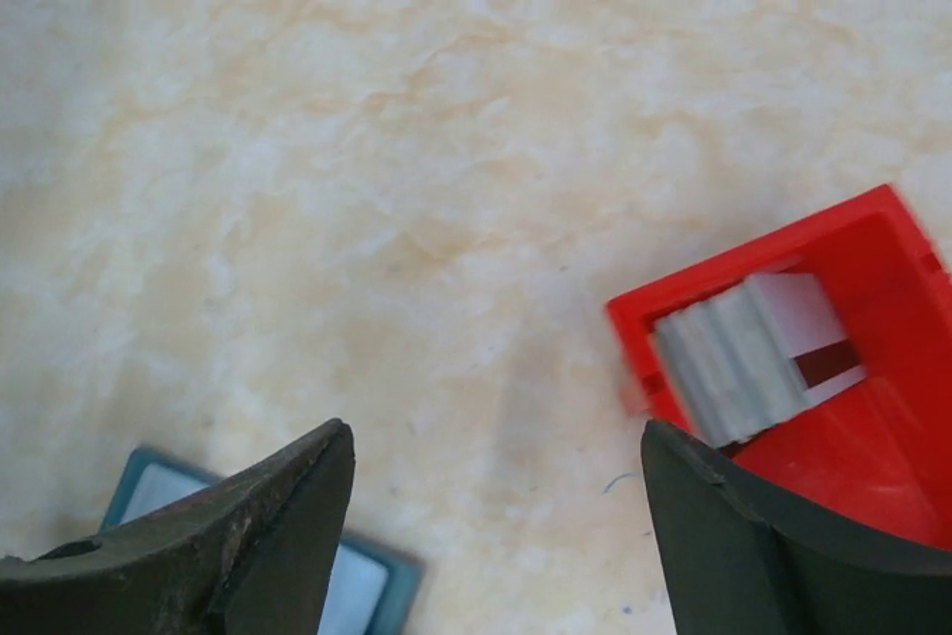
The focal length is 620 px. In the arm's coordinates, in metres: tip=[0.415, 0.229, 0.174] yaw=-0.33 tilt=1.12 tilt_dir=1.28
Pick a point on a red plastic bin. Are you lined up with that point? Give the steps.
Red plastic bin: at (921, 454)
Where the gripper would land if lowered straight down: (530, 465)
Gap right in the picture ≈ 0.174 m
Gap up in the picture ≈ 0.002 m
Picture right, in the arm's axes = (cos(yaw), sin(yaw)) = (cos(-0.33), sin(-0.33)) = (0.946, -0.324)
Picture up, in the arm's axes = (-sin(yaw), cos(yaw)) = (0.324, 0.946)
Move = gap right * picture right + gap up * picture up = 0.174 * (0.946, -0.324) + 0.002 * (0.324, 0.946) = (0.165, -0.054) m
Target = tip + move = (0.415, 0.229) + (0.165, -0.054) = (0.580, 0.175) m
Length of the move = sqrt(0.165^2 + (-0.054)^2) = 0.174 m
Lined up (within 0.02 m)? 0.174 >= 0.02, so no
